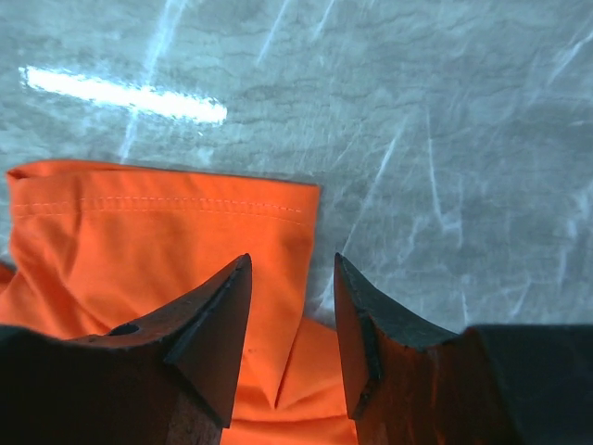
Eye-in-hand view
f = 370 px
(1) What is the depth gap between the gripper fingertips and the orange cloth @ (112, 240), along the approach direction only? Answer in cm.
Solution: 1.9 centimeters in the pointing direction.
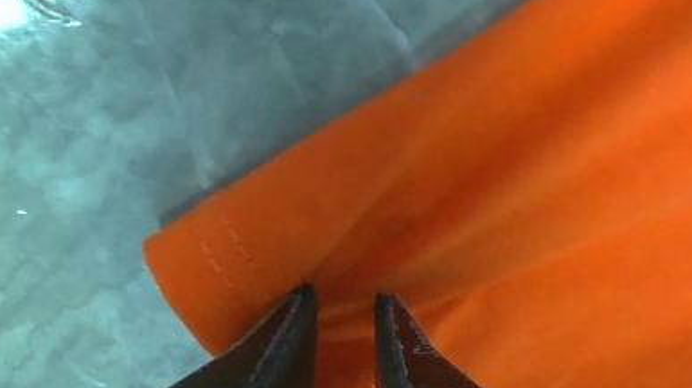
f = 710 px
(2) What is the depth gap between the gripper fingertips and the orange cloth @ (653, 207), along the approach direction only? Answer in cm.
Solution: 2.1 centimeters in the pointing direction.
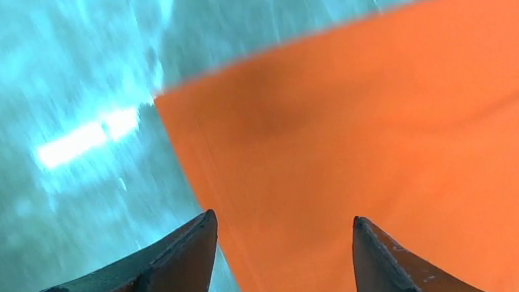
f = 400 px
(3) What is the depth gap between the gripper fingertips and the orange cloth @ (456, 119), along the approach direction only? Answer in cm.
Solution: 12.6 centimeters in the pointing direction.
